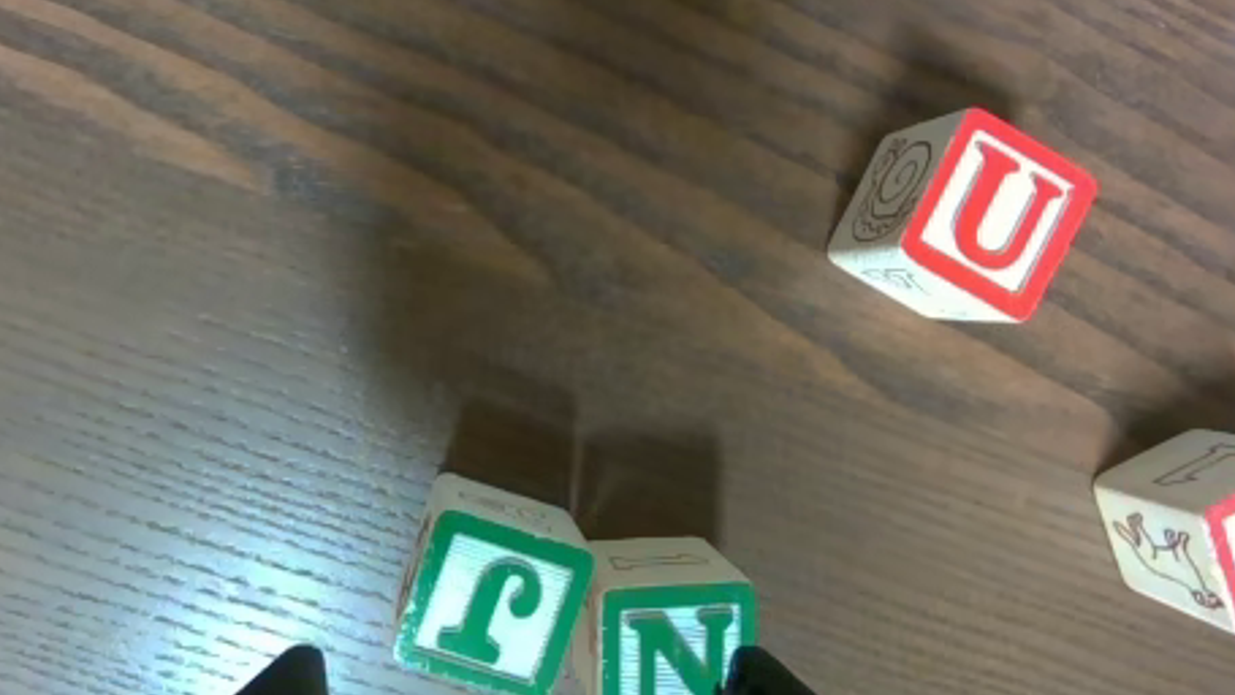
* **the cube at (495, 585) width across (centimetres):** 3
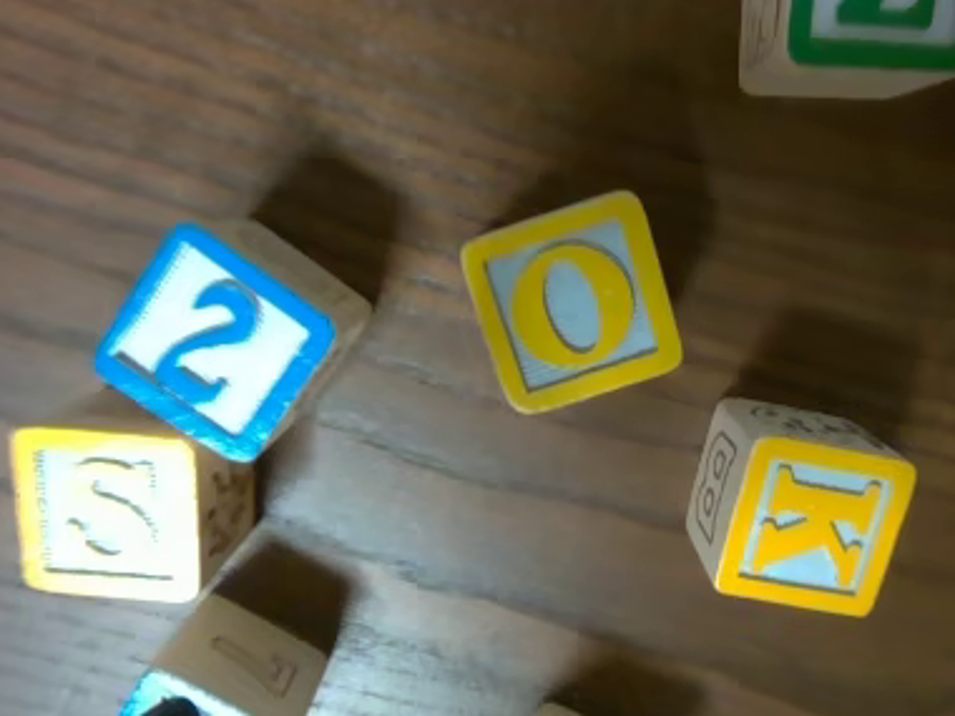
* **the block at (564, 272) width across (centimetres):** 3
